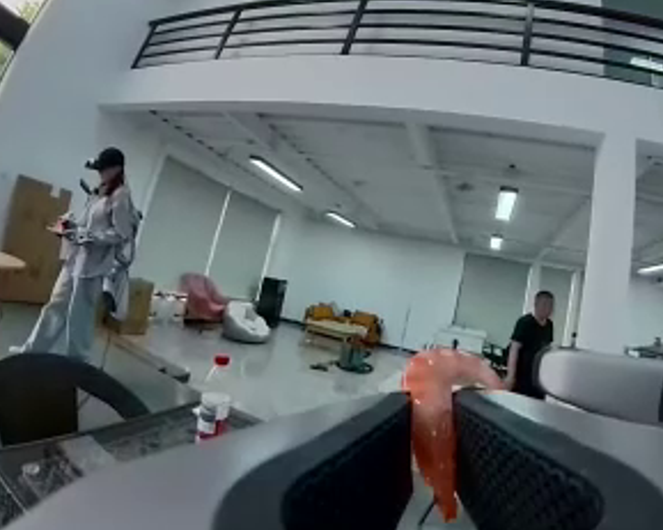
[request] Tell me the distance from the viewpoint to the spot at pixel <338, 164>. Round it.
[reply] 4.1 m
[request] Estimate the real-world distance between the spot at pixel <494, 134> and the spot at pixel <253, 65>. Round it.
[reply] 2.0 m
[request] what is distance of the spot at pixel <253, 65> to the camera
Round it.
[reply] 2.7 m
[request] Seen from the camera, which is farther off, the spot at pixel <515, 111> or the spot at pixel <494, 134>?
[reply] The spot at pixel <494, 134>
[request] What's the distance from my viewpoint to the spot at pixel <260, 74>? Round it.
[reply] 2.6 m
